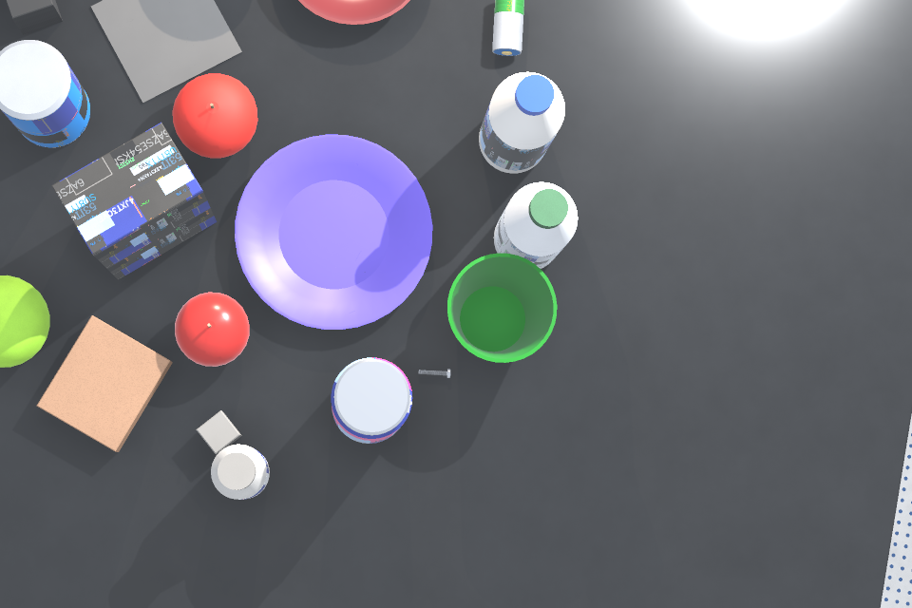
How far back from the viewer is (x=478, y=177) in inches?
61.61

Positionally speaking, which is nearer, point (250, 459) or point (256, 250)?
point (250, 459)

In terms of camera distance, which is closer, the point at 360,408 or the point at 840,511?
the point at 360,408

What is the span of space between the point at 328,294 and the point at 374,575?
244mm

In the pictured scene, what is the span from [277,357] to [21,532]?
0.262m

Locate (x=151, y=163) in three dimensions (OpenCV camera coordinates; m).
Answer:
(-0.237, -0.109, 1.385)

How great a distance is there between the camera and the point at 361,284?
5.062 ft

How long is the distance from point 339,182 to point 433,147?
0.089m

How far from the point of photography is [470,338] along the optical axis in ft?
5.068

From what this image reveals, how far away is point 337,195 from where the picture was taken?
1.551 meters

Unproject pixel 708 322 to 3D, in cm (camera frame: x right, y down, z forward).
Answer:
(22.2, 1.6, 156.4)

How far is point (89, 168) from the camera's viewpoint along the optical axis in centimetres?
138.1

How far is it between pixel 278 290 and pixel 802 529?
501 mm

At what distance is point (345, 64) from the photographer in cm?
156.8

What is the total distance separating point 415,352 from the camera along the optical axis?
1544mm

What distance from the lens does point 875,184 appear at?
5.208ft

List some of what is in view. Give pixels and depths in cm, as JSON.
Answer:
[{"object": "plate", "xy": [333, 232], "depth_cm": 154.7}, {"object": "cup", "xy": [502, 308], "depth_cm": 155.0}]

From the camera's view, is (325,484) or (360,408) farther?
(325,484)
